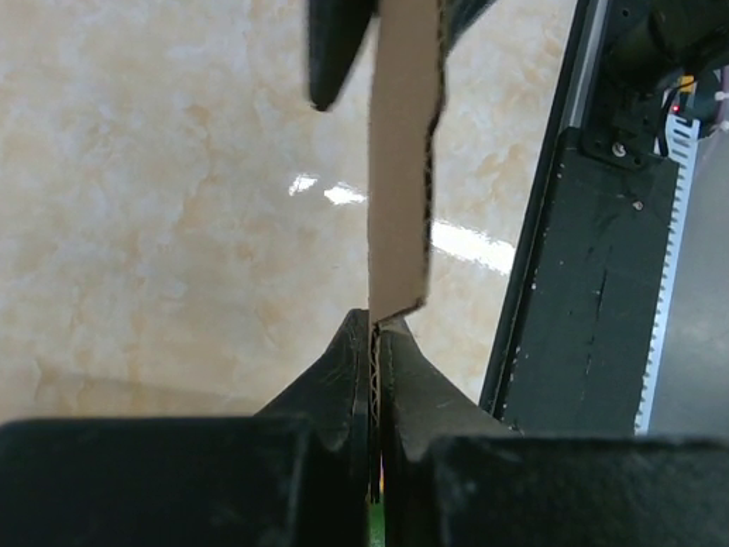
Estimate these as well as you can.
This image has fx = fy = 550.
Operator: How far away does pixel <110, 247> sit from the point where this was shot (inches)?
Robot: The camera is 15.5in from pixel <110, 247>.
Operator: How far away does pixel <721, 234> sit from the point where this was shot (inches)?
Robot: The camera is 19.5in from pixel <721, 234>.
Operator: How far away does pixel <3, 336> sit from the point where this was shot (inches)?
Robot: The camera is 14.7in from pixel <3, 336>.
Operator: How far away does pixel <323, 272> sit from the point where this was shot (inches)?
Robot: The camera is 16.6in from pixel <323, 272>.
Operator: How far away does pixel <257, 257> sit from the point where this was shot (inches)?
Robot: The camera is 16.3in from pixel <257, 257>.
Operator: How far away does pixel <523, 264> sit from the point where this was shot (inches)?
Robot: The camera is 18.1in from pixel <523, 264>.
